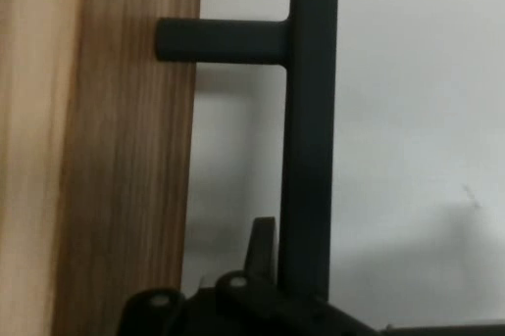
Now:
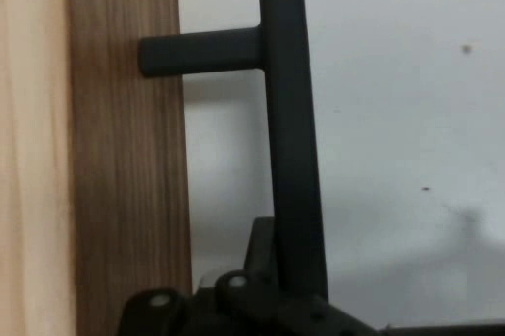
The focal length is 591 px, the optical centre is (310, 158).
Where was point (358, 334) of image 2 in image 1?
on the gripper
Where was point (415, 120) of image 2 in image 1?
out of view
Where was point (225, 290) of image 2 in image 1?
on the gripper
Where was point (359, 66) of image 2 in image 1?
out of view
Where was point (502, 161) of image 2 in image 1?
out of view
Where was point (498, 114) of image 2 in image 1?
out of view
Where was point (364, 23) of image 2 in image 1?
out of view
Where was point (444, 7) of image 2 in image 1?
out of view
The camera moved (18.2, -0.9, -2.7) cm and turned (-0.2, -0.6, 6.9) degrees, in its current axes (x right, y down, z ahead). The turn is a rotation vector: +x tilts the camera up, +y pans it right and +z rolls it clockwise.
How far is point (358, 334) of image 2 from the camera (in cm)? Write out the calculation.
Same point in image 1: it moves with the camera, so can't triangulate
Depth by eye ≈ 10.6 cm
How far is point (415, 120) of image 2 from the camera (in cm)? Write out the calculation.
Same point in image 1: out of view, so can't triangulate
Depth by eye ≈ 25.1 cm
